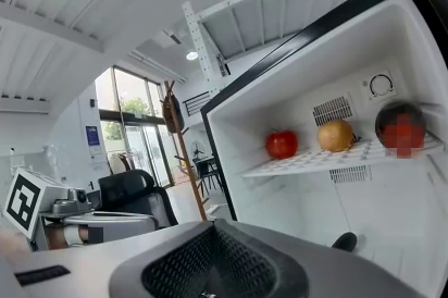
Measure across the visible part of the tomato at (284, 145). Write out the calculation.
True size ≈ 7.8 cm
Edge pixels: (265, 145), (297, 145)
Size in the image = 297 − 265 = 32 px
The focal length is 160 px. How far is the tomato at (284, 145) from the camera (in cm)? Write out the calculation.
Distance = focal length × true size ÷ size in the image = 160 × 7.8 ÷ 32 = 39.0 cm
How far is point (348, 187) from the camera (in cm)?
31.7
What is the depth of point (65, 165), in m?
2.27
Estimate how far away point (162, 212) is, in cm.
92.9
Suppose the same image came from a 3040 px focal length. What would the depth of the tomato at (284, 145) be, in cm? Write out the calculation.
Distance = focal length × true size ÷ size in the image = 3040 × 7.8 ÷ 32 = 741.0 cm
